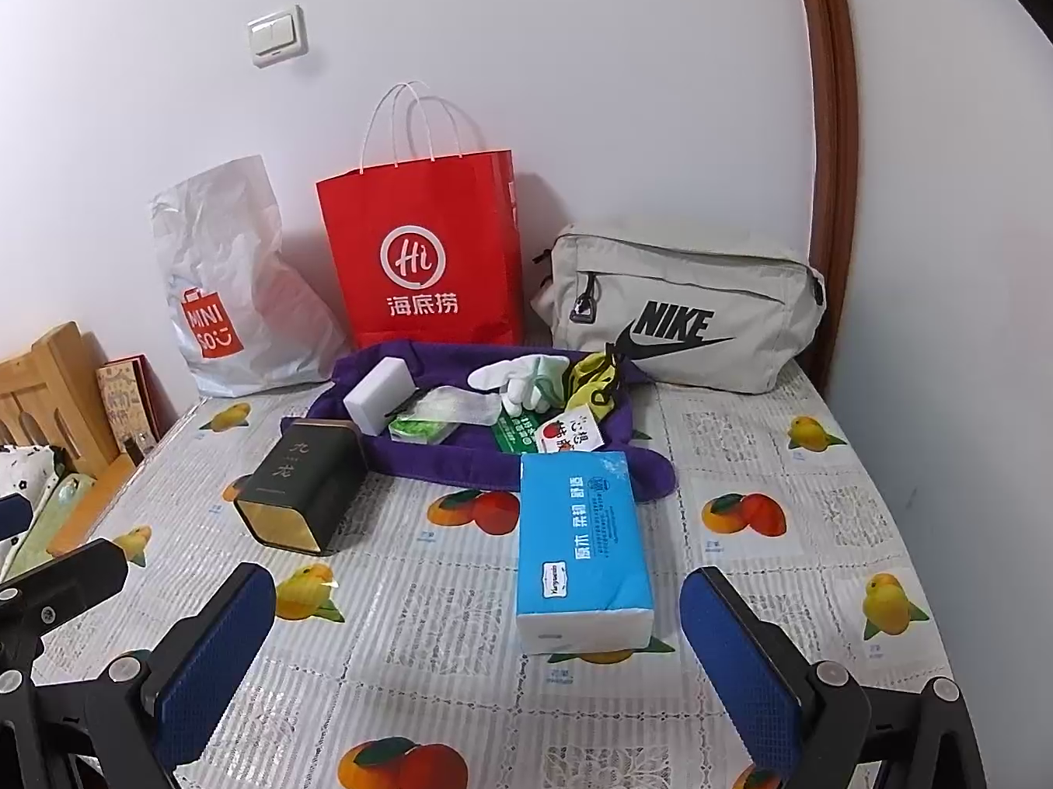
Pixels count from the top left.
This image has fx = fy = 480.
Q1. If this photo were rotated 90 degrees counterclockwise, would the white sponge block at (388, 384) end up below or above the blue tissue pack?
A1. below

Q2. In a Ken Burns effect going from the blue tissue pack to the white sponge block at (388, 384), does the view drift right or left?
A2. left

Q3. If the gripper traveled in a straight line from the camera to each object, which trip would be longer, the white sponge block at (388, 384) or the blue tissue pack?
A3. the white sponge block

Q4. Trimming the image upward from its lower edge, which of the blue tissue pack or the white sponge block at (388, 384) is the last to be trimmed off?
A4. the white sponge block

Q5. Rotating the picture 90 degrees counterclockwise, which would sit farther left, the white sponge block at (388, 384) or the blue tissue pack?
A5. the white sponge block

